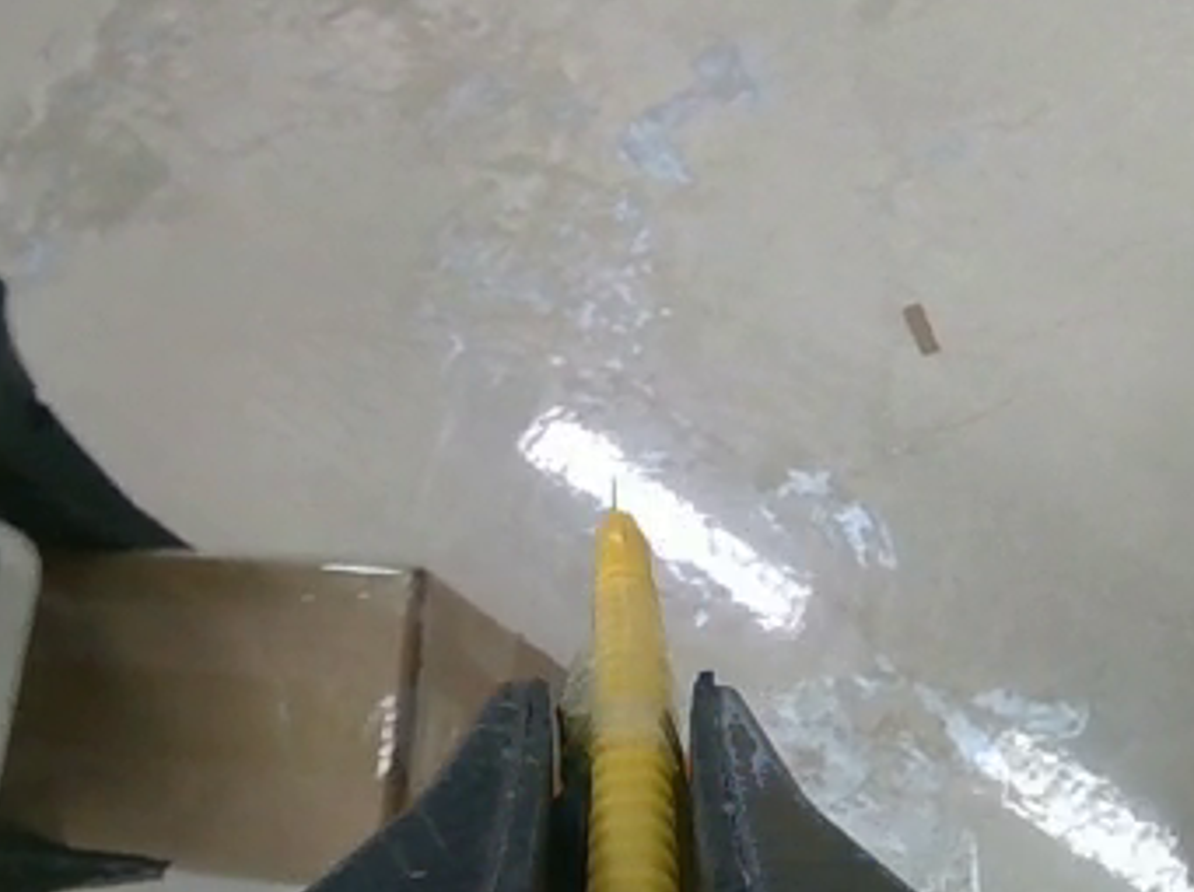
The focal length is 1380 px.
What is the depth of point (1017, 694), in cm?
41.4
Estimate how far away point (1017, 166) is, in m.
0.453
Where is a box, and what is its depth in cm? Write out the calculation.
Location: (232, 718)
Endpoints: (260, 875), (293, 566)
Apparent size = sqrt((293 - 260)^2 + (875 - 566)^2) = 311 px
Actual size: about 6.0 cm
Depth = focal length * actual size / apparent size = 1380 * 6.0 / 311 = 26.6 cm
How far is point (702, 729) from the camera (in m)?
0.128
